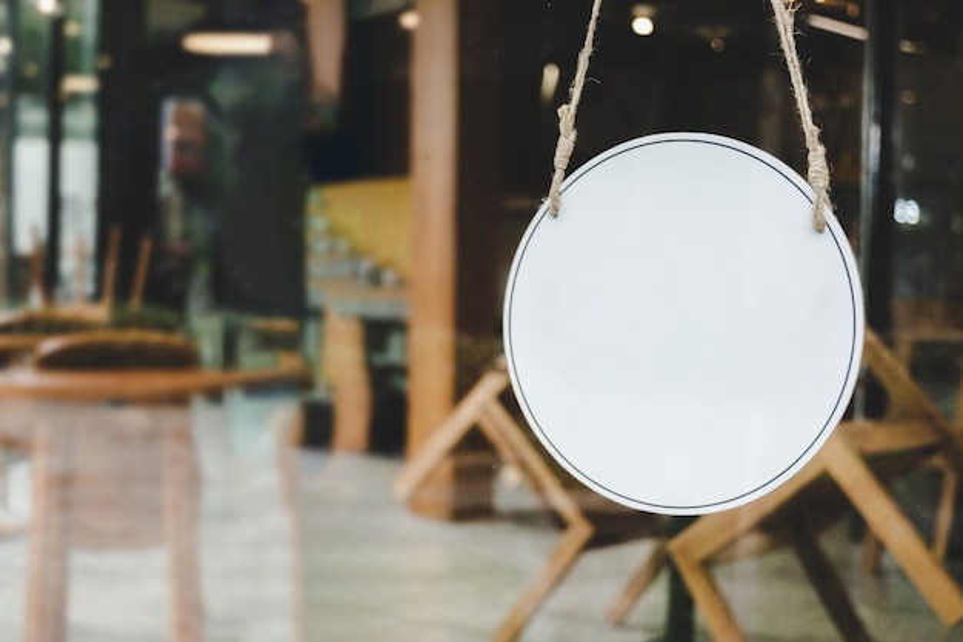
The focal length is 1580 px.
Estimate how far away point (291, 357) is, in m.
3.522
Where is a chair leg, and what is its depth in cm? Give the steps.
Pixel: (449, 433)
Endpoints: (397, 494), (500, 371)
Apparent size = √((500 − 397)² + (494 − 371)²) = 160 px
Physical size ≈ 28.0 cm
Depth = focal length × physical size ÷ apparent size = 1580 × 28.0 ÷ 160 = 276.5 cm
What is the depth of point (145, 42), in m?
3.714
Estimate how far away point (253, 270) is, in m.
3.844
